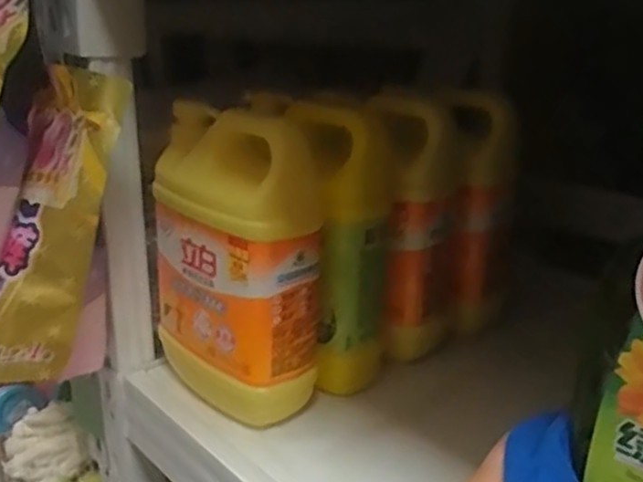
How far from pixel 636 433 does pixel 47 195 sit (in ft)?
1.32

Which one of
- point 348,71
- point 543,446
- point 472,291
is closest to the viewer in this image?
point 543,446

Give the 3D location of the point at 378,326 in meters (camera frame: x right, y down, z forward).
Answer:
(0.046, 0.068, 0.562)

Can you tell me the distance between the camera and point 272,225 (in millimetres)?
461

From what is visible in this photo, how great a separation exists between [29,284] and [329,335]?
21.9 cm

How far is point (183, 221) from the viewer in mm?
515

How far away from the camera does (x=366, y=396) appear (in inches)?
21.95

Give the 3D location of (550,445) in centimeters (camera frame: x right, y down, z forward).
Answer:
(10.4, 9.3, 31.7)

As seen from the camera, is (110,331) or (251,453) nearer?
(251,453)

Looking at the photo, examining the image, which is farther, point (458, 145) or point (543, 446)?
point (458, 145)

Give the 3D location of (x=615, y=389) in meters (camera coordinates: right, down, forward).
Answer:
(0.121, 0.061, 0.288)

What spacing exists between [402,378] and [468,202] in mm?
160

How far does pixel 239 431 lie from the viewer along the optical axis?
499 mm

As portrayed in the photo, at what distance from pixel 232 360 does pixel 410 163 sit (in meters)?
0.20

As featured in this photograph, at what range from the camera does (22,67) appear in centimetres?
45.6

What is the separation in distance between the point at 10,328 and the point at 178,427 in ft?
0.47

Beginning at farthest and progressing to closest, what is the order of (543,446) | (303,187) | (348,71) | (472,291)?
(348,71)
(472,291)
(303,187)
(543,446)

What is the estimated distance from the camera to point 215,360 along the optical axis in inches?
20.14

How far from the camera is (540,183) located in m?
0.84

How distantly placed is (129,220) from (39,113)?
0.10 meters

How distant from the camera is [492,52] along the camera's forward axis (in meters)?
0.77

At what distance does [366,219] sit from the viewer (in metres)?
0.52

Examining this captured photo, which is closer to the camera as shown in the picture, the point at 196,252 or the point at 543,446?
the point at 543,446
